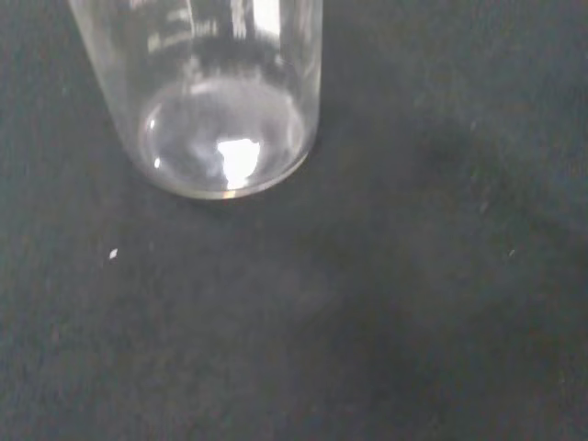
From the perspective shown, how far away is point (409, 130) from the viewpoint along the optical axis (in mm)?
222

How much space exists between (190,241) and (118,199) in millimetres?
32

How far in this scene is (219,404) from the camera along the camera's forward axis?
15.9 centimetres

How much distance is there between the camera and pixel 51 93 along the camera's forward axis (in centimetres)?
23.0

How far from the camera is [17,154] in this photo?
21.0cm

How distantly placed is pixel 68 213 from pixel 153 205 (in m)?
0.03

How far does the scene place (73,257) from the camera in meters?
0.18

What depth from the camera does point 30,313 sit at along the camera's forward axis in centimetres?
17.3

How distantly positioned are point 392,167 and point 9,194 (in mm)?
138

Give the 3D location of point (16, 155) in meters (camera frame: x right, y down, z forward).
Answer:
(-0.103, -0.024, 0.210)

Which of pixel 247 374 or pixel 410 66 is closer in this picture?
pixel 247 374

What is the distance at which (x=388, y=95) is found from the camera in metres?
0.23

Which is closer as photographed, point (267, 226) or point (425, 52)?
point (267, 226)

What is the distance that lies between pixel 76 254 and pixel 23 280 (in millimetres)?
17

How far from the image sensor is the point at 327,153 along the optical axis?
0.21m

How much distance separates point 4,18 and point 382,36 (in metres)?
0.17

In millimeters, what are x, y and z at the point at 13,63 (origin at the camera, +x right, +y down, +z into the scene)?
(-120, -67, 239)

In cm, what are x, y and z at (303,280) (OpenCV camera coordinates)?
(0.2, 1.9, 18.2)

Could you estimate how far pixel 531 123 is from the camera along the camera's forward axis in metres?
0.23

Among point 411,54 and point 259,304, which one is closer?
point 259,304
